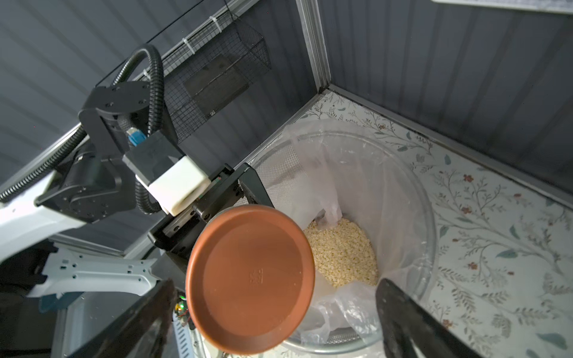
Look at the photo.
Q: tcp to the lid at [249, 282] along the approach axis, how far
[cm]
A: 1.8 cm
Q: how much do we shift the wrist sideways to center the fingers on the lid at [249, 282]
[cm]
A: Left: 1.8 cm
